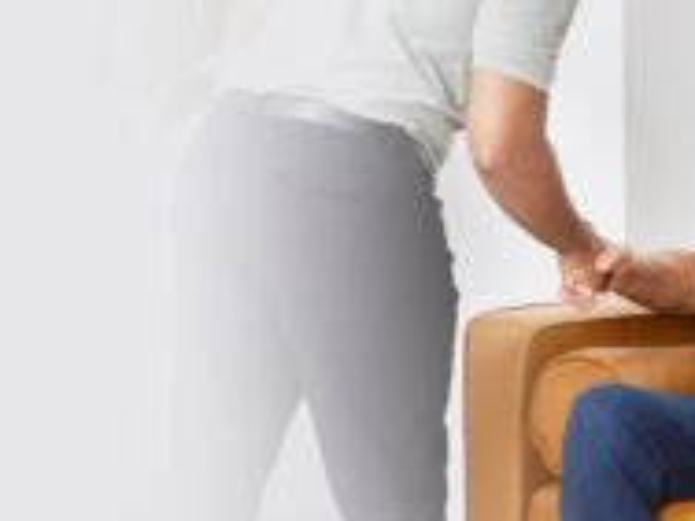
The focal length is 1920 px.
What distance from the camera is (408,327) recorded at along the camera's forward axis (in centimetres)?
223

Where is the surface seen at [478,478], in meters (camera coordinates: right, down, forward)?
(0.19, 0.32, 2.78)

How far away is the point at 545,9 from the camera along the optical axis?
7.18 feet

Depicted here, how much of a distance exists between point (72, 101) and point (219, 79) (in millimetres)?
1475

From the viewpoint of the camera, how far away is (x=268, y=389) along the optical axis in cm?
228

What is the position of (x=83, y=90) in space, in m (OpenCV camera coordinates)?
(-0.12, -0.08, 0.89)

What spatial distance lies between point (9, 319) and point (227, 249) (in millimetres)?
1381

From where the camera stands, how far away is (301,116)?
2242 mm

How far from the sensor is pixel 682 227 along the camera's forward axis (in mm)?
3359

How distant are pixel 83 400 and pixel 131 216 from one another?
114mm

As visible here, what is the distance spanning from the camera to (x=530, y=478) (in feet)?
8.94

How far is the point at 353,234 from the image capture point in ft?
7.28

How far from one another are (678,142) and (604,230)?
0.21 meters

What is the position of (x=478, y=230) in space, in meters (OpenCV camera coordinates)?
(0.24, -0.05, 3.54)

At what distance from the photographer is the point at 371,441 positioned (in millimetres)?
2215

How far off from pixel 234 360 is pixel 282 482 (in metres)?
1.47

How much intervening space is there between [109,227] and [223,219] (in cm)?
133

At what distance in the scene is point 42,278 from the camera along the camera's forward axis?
0.86 m
